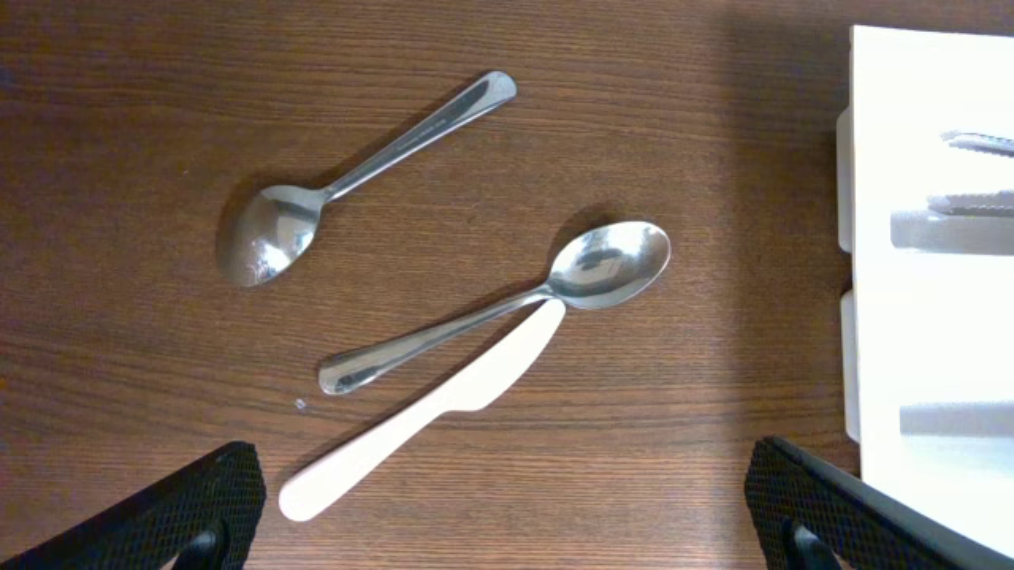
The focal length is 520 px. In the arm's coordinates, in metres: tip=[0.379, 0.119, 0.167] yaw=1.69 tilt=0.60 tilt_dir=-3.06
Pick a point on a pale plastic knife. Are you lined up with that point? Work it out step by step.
Pale plastic knife: at (325, 480)
Spot straight below the gripper: (497, 397)
Offset right in the picture ~ -0.088 m
Offset up in the picture ~ -0.043 m
Picture right, in the arm's axes = (cos(yaw), sin(yaw)) = (cos(1.69), sin(1.69)) = (-0.119, 0.993)
Picture up, in the arm's axes = (-sin(yaw), cos(yaw)) = (-0.993, -0.119)
Move = offset right * picture right + offset up * picture up = -0.088 * (-0.119, 0.993) + (-0.043) * (-0.993, -0.119) = (0.053, -0.082) m
Target = tip + move = (0.379, 0.119) + (0.053, -0.082) = (0.432, 0.037) m
Length of the move = sqrt(0.053**2 + (-0.082)**2) = 0.098 m
Lined up (within 0.02 m)? 0.098 >= 0.02, so no
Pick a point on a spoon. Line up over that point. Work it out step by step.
Spoon: at (613, 258)
Spot straight below the gripper: (497, 397)
Offset right in the picture ~ 0.061 m
Offset up in the picture ~ 0.074 m
Picture right, in the arm's axes = (cos(yaw), sin(yaw)) = (cos(1.69), sin(1.69)) = (-0.119, 0.993)
Picture up, in the arm's axes = (-sin(yaw), cos(yaw)) = (-0.993, -0.119)
Move = offset right * picture right + offset up * picture up = 0.061 * (-0.119, 0.993) + 0.074 * (-0.993, -0.119) = (-0.081, 0.052) m
Target = tip + move = (0.379, 0.119) + (-0.081, 0.052) = (0.298, 0.171) m
Length of the move = sqrt((-0.081)**2 + 0.052**2) = 0.096 m
Lined up before the move (within 0.02 m)? 0.096 >= 0.02, so no
